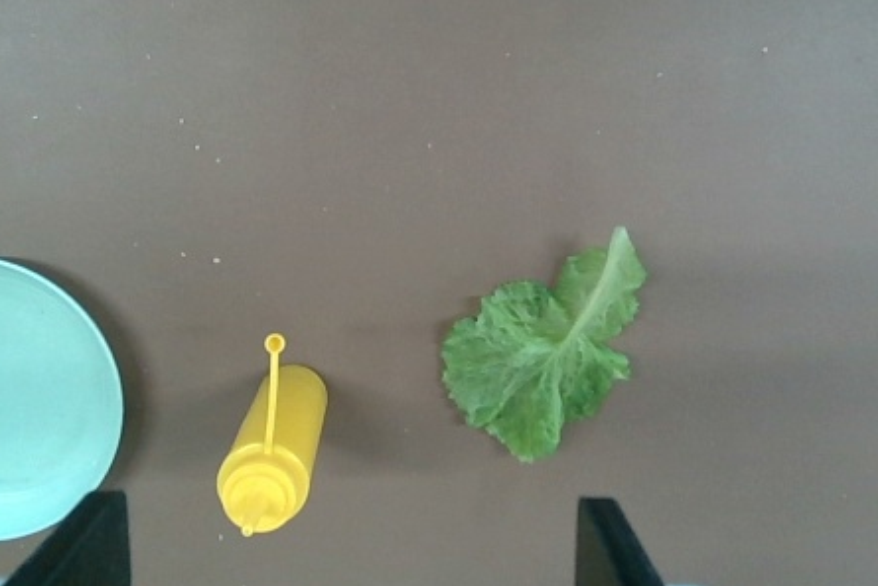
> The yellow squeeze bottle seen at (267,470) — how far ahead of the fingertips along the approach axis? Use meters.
approx. 0.214 m
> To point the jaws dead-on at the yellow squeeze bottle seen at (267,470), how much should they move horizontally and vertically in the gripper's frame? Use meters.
left 0.059 m / down 0.084 m
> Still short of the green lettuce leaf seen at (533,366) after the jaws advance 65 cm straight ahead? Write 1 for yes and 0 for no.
0
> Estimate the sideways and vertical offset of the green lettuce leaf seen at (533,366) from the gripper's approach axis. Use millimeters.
right 99 mm / down 70 mm
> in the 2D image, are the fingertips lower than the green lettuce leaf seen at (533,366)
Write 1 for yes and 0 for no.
1
